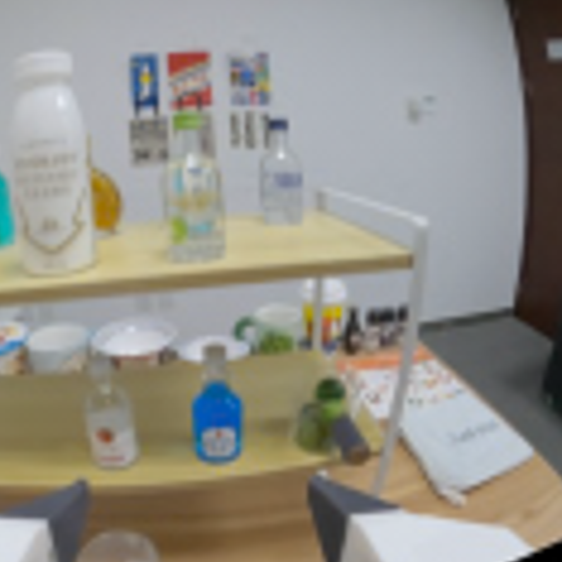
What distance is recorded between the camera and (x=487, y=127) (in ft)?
7.893

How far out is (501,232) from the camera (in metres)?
2.664

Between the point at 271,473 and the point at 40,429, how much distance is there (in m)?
0.222

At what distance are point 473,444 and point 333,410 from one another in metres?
0.345

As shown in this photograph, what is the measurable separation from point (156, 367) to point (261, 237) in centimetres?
22.8

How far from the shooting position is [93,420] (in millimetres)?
283

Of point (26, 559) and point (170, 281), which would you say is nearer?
point (26, 559)

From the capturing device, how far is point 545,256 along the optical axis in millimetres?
2555

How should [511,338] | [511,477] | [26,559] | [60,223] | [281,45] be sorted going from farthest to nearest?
1. [511,338]
2. [281,45]
3. [511,477]
4. [60,223]
5. [26,559]

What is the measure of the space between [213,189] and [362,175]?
211.6 centimetres

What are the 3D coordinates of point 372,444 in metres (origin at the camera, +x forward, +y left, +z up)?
(0.346, -0.086, -0.141)

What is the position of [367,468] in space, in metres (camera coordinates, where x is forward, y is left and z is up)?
(0.526, -0.128, -0.250)

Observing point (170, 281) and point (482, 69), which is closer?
point (170, 281)

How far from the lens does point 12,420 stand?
0.342 meters

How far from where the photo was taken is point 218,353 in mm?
305

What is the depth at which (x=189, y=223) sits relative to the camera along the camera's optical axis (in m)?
0.255

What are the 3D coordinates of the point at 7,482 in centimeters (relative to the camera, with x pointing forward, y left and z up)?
(26.0, 21.4, -17.0)

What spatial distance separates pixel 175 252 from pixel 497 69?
2986 mm

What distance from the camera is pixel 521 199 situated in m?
2.647

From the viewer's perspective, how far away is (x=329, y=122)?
210.9 cm

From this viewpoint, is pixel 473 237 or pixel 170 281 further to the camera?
pixel 473 237

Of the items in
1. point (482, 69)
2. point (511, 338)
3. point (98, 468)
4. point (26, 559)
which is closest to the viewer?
point (26, 559)

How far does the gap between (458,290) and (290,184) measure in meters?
2.611
